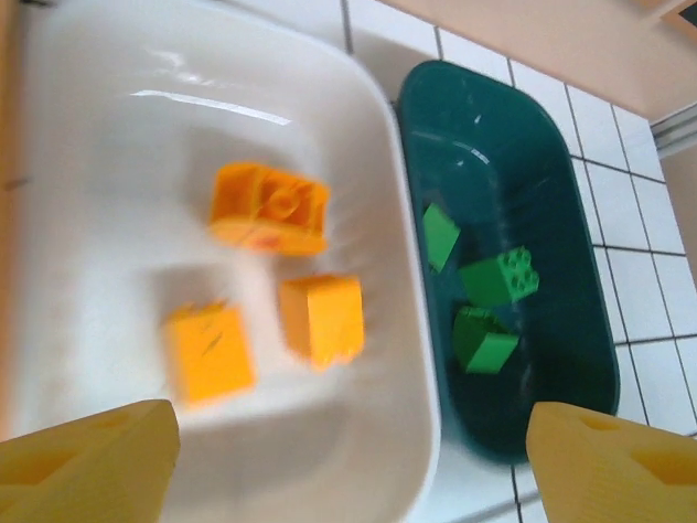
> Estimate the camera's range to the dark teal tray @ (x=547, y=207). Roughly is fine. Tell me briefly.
The dark teal tray @ (x=547, y=207) is at a depth of 34 cm.
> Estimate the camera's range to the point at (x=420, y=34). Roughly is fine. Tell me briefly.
The point at (x=420, y=34) is at a depth of 38 cm.
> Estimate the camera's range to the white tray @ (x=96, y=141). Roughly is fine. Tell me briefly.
The white tray @ (x=96, y=141) is at a depth of 21 cm.
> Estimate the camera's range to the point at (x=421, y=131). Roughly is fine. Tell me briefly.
The point at (x=421, y=131) is at a depth of 33 cm.
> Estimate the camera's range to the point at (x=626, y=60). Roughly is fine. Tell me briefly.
The point at (x=626, y=60) is at a depth of 47 cm.
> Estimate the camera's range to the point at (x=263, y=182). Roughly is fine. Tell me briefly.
The point at (x=263, y=182) is at a depth of 22 cm.
